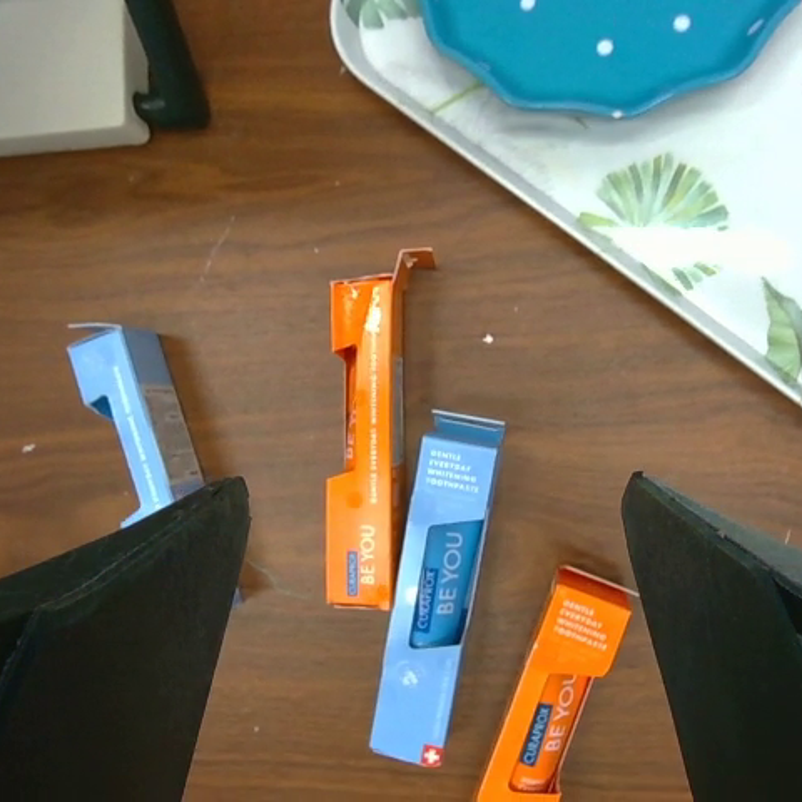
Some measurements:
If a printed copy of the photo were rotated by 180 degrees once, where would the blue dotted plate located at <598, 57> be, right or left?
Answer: Left.
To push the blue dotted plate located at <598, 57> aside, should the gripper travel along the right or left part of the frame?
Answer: Right.
